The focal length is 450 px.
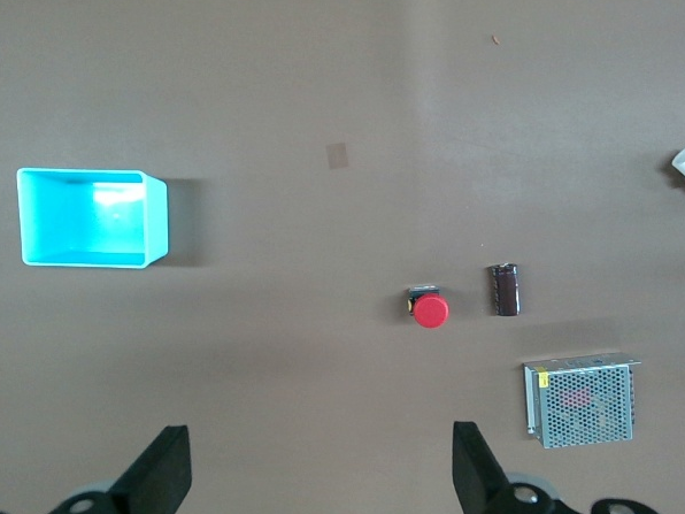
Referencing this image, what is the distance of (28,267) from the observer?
1.928 ft

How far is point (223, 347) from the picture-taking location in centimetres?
58.6

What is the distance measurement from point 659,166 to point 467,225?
0.802ft

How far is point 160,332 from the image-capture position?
0.588m

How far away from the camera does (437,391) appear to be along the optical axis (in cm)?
57.7

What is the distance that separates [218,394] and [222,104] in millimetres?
375

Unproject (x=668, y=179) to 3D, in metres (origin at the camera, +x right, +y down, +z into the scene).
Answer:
(0.401, -0.095, 0.537)

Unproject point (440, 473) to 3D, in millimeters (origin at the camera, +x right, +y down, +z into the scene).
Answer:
(132, 291, 588)

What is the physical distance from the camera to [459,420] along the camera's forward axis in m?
0.580

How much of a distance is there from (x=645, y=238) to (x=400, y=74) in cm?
36.6

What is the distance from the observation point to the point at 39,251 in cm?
53.2

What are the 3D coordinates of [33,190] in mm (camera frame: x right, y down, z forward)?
(-357, -77, 520)

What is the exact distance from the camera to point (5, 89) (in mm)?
567

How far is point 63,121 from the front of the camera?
22.33 inches

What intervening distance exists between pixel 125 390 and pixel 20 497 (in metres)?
0.223

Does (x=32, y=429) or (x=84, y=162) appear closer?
(x=84, y=162)

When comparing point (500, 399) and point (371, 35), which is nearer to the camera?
point (371, 35)

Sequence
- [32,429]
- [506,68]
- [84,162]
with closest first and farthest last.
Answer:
[506,68] < [84,162] < [32,429]

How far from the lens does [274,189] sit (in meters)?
0.563

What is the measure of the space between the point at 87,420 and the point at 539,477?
2.023 feet

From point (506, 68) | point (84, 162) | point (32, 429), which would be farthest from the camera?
point (32, 429)

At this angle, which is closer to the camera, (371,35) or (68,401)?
(371,35)

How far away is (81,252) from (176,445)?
52.6cm
